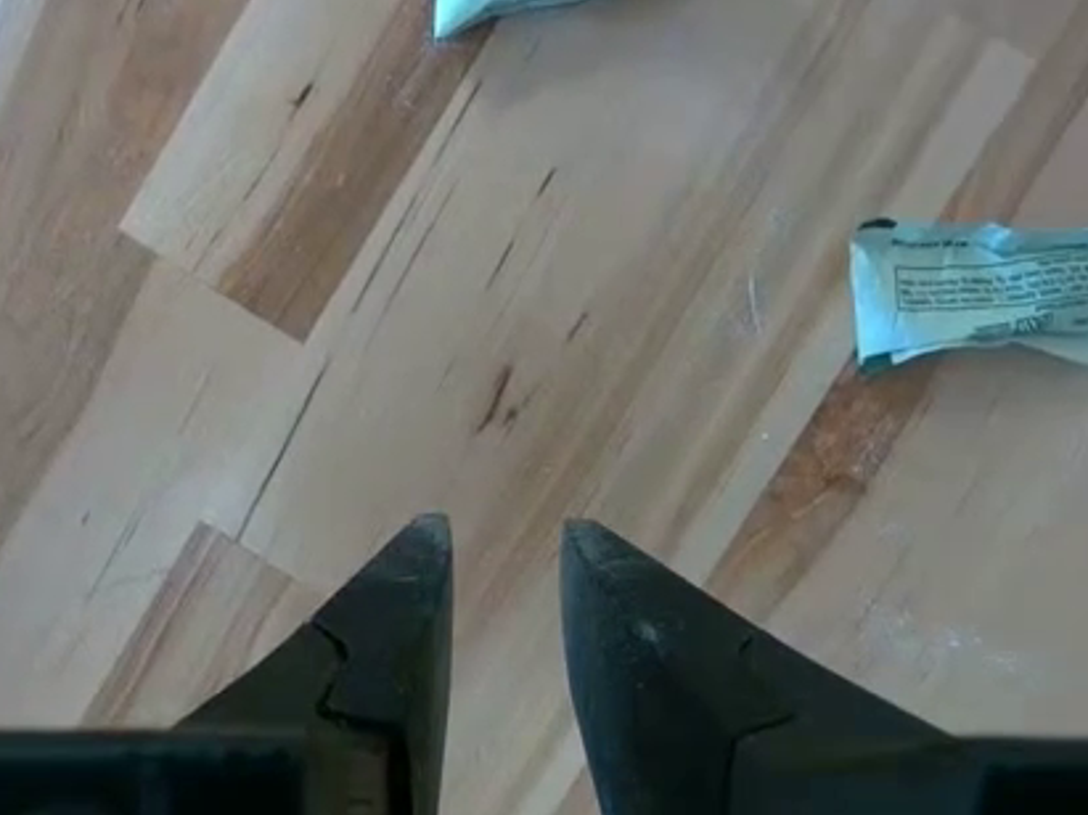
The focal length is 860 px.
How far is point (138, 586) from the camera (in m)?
0.17
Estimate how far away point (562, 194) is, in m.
0.16
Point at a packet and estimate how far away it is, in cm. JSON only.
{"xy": [1028, 289], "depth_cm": 14.4}
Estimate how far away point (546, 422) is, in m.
0.16
